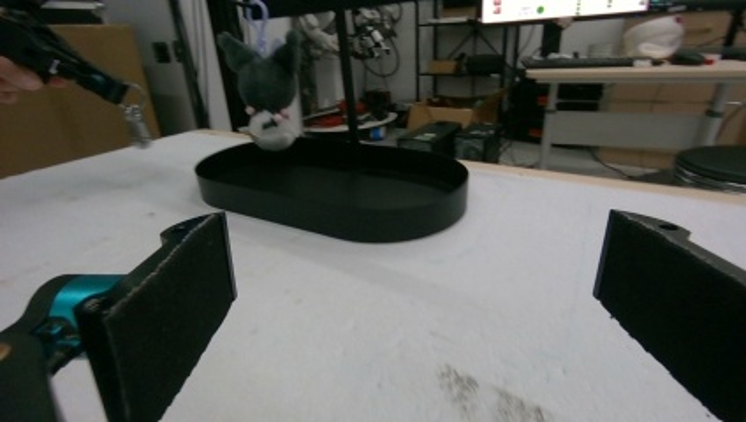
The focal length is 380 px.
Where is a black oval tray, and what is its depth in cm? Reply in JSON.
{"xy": [358, 192], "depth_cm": 39.2}
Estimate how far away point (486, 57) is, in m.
2.88
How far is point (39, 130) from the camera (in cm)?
159.0
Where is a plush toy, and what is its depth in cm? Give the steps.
Position in the image: (264, 74)
Edge pixels: (260, 53), (264, 148)
Size in the image = sqrt((264 - 260)^2 + (148 - 53)^2) = 95 px
Physical size ≈ 10.3 cm
Distance from the camera = focal length * physical size / size in the image = 380 * 10.3 / 95 = 41.2 cm
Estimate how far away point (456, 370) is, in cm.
18.4
